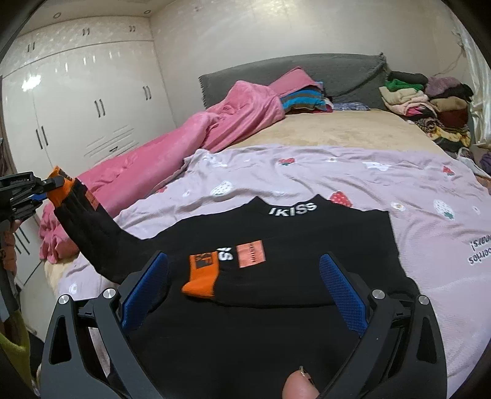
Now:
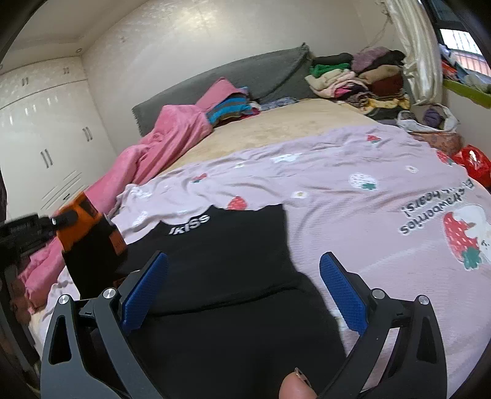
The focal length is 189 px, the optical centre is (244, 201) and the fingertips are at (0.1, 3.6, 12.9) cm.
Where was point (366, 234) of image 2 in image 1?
[448, 257]
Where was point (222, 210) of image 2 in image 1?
[329, 202]
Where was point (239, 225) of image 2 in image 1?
[346, 222]
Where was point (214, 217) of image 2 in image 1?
[320, 207]
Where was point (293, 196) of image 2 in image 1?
[393, 206]
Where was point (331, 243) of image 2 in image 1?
[425, 258]
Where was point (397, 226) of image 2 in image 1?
[467, 256]
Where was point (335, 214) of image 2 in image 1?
[427, 232]
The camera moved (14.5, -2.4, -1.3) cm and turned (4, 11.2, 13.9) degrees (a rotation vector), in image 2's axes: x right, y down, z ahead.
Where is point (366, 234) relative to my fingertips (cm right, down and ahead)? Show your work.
Match in image 1: (448, 257)
Lens distortion: too large to triangulate
Estimated depth ~ 23.5 cm
Right of the camera ~ 18.3 cm
Down from the camera ~ 4.9 cm
Offset = (right, down, depth) - fingertips = (18.3, 4.9, 23.5) - (0.1, 3.6, 12.9) = (18.2, 1.3, 10.6) cm
Between the fingers? no
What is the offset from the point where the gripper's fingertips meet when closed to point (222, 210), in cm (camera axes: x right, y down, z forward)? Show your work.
Match in image 1: (329, 202)
Lens distortion: too large to triangulate
Estimated depth ~ 38.9 cm
Right of the camera = (x - centre x) * depth / focal length = (222 - 244) * 38.9 / 189 = -4.5 cm
Down from the camera = (y - centre y) * depth / focal length = (210 - 201) * 38.9 / 189 = 1.9 cm
Offset = (right, down, depth) - fingertips = (-4.5, 1.9, 38.9) - (0.1, 3.6, 12.9) = (-4.6, -1.7, 26.0) cm
Between the fingers? no
